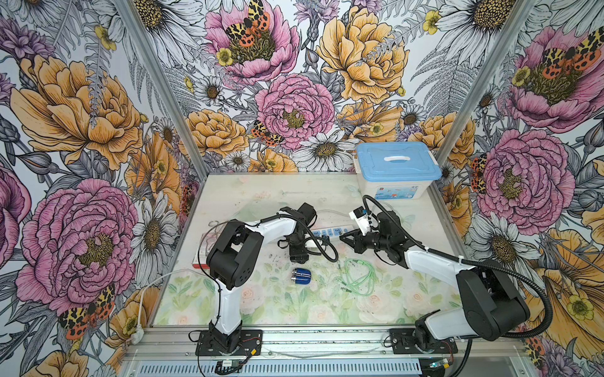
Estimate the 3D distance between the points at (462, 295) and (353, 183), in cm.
77.2
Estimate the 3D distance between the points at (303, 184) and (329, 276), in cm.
47.3
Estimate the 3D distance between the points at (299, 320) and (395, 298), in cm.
34.9
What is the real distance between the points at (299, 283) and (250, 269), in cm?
37.0
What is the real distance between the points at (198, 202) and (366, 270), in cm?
80.7
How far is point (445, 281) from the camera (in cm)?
53.9
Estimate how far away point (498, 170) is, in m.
0.847
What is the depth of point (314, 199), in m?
1.139
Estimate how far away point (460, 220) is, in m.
1.067
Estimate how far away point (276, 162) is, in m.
1.242
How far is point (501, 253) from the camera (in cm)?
83.6
